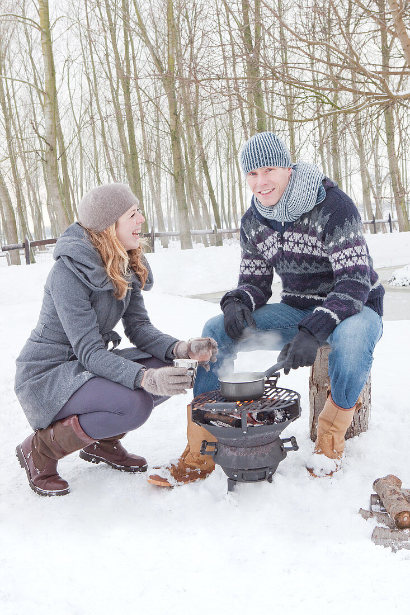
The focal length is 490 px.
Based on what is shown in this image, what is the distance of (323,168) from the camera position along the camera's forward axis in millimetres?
20062

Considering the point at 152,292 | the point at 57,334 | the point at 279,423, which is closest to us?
the point at 279,423

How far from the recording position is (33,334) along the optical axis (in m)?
2.51

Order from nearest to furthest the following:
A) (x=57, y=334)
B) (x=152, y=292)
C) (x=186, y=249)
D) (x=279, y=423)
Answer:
(x=279, y=423) → (x=57, y=334) → (x=152, y=292) → (x=186, y=249)

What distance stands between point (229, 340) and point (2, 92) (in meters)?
17.1

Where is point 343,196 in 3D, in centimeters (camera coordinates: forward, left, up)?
(256, -73, 59)

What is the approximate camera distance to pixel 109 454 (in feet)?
8.86

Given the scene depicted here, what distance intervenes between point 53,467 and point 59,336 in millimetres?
666

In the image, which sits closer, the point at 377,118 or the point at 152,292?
the point at 377,118

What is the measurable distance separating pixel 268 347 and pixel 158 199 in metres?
25.0

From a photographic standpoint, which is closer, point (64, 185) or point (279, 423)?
point (279, 423)

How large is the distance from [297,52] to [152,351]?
201 inches

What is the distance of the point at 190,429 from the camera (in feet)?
8.16

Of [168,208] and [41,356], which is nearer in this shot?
[41,356]

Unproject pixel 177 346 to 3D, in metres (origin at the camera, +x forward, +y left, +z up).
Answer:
(2.59, 0.15, -0.21)

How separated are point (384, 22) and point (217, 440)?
5571 mm

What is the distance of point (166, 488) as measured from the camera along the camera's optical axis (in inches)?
94.5

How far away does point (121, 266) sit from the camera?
2482 mm

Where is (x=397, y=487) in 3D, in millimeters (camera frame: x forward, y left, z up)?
(2018, -802, -747)

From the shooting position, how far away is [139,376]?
89.8 inches

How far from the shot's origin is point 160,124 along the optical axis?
2305cm

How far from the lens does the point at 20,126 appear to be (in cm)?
2044

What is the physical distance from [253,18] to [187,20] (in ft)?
22.1
